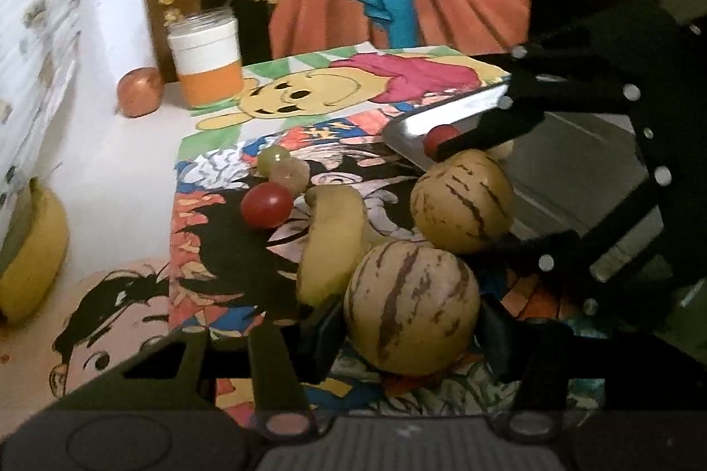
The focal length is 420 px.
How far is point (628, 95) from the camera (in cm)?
15.7
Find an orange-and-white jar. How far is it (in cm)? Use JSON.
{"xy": [202, 41], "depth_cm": 39.2}
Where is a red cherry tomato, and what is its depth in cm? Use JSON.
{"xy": [267, 205], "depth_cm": 23.1}
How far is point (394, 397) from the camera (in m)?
0.149
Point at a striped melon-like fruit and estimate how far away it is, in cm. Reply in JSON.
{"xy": [413, 298], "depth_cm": 13.4}
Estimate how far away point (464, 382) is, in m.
0.154
